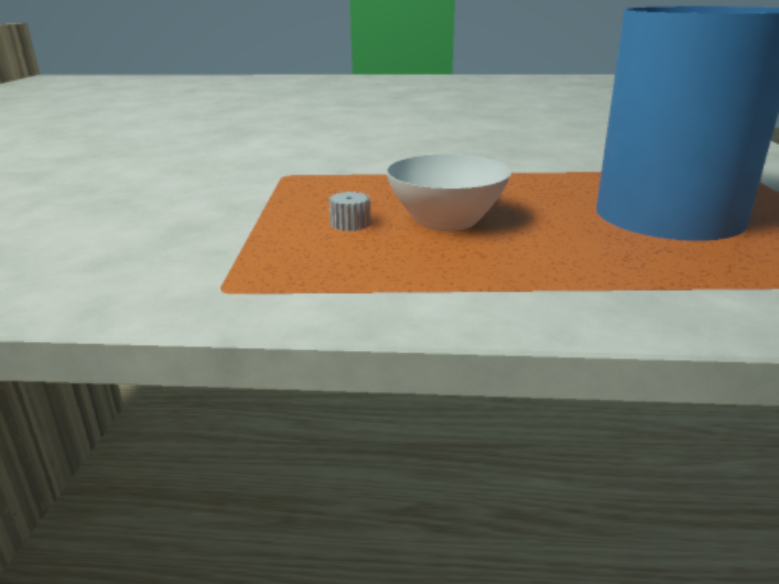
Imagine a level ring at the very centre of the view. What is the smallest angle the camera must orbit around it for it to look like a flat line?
around 27 degrees
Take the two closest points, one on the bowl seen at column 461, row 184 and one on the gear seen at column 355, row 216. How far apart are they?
around 1.8cm
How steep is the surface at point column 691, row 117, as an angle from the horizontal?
around 90 degrees
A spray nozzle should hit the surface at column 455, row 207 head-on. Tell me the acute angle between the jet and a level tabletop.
around 29 degrees
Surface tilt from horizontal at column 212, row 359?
around 90 degrees
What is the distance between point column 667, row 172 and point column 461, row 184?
around 15.6cm
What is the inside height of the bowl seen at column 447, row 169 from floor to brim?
around 3.9cm
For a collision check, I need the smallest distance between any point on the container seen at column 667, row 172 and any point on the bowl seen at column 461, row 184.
around 7.5cm
